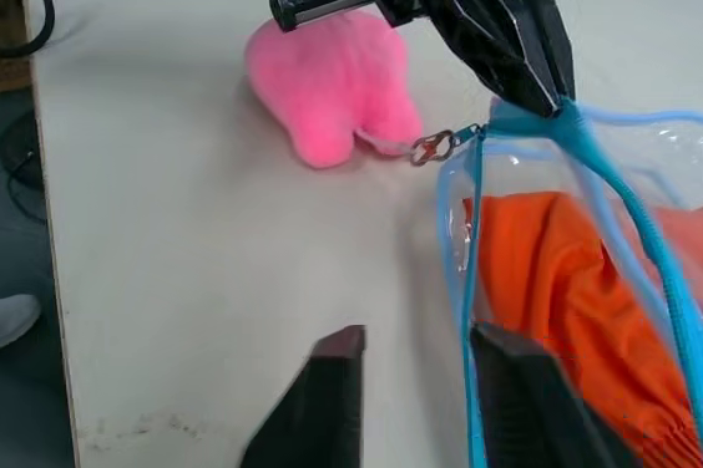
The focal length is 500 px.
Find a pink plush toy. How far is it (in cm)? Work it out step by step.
Location: (335, 81)
Endpoints: (262, 102), (406, 73)
Size in pixels = sqrt((406 - 262)^2 + (102 - 73)^2) = 147 px
True size: about 7.7 cm
Depth = focal length * true size / size in pixels = 500 * 7.7 / 147 = 26.2 cm
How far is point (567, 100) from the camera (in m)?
0.146
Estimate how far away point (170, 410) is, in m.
0.175
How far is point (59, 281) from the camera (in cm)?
20.1
